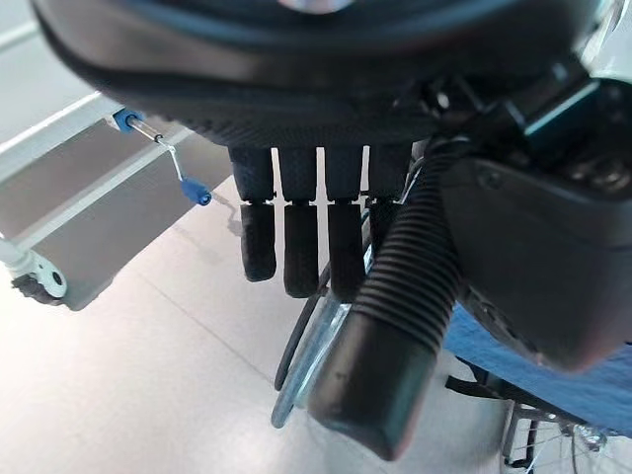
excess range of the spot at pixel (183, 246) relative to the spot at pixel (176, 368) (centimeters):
14
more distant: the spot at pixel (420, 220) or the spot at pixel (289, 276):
spot at pixel (289, 276)
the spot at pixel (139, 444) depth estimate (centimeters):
64
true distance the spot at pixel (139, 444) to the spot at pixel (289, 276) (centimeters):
75
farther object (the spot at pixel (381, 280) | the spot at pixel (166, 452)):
spot at pixel (166, 452)
